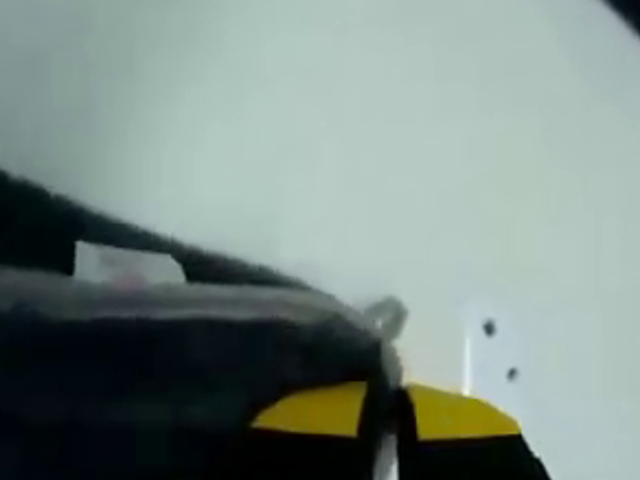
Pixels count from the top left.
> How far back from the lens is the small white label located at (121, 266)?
6.3 in
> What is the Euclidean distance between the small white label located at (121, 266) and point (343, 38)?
7.3 in
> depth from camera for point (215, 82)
8.5 in
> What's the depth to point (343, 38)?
10.3 in
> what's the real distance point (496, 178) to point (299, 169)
5.7 in
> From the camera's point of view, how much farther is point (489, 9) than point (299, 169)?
4.8 in
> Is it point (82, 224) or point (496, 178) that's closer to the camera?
point (82, 224)
